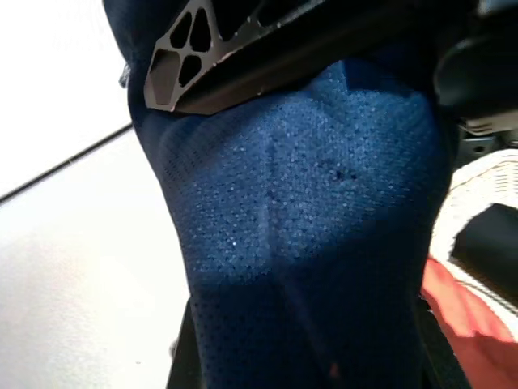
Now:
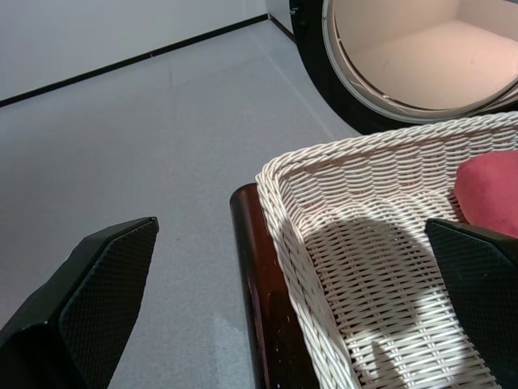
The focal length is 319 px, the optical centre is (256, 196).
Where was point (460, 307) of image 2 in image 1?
on the gripper
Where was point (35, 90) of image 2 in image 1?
out of view
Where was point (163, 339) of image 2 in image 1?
out of view
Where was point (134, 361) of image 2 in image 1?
out of view
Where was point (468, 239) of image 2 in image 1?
on the gripper
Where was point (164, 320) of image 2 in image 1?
out of view
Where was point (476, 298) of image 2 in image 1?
on the gripper
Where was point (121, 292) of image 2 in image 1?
on the gripper
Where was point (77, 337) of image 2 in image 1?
on the gripper
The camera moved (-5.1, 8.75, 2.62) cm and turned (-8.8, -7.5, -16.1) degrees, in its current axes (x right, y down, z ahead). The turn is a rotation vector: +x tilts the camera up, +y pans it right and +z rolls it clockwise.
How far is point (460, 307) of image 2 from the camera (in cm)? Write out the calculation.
In image 1: it moves with the camera, so can't triangulate
Depth by eye ≈ 9.4 cm
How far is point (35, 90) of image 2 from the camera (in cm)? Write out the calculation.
In image 1: out of view, so can't triangulate
Depth by eye ≈ 171.4 cm
